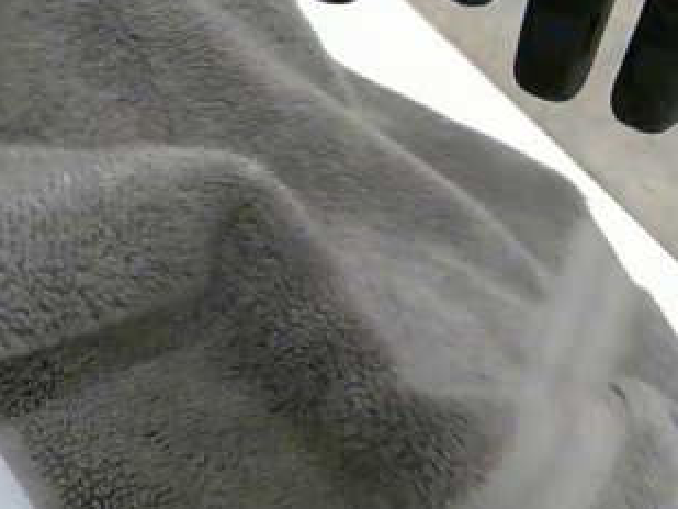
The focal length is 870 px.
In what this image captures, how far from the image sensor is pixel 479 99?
0.697 meters

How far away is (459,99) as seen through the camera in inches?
25.88

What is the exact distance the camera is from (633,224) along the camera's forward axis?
656 mm

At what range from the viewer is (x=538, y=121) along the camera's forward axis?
735mm

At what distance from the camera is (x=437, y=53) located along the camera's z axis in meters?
0.745

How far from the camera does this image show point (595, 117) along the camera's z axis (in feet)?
2.298
